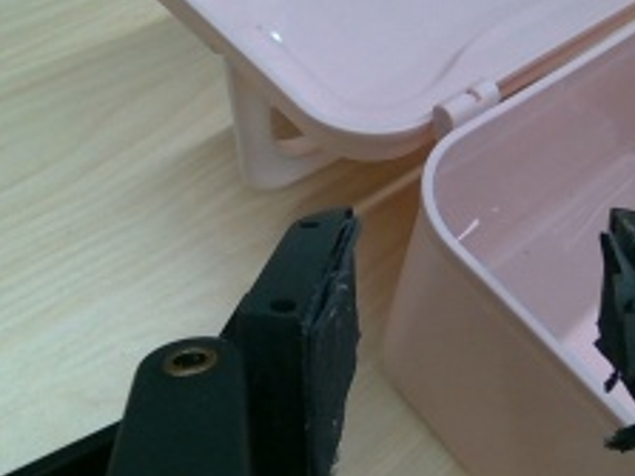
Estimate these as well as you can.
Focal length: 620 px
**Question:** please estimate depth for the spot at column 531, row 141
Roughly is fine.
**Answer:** roughly 208 mm

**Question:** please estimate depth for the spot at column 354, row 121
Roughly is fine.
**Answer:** roughly 181 mm

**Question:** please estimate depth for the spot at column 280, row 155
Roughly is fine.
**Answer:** roughly 273 mm

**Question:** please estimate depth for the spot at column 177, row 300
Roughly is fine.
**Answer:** roughly 277 mm

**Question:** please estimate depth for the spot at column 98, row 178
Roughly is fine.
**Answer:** roughly 307 mm

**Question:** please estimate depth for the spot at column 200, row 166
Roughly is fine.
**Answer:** roughly 313 mm

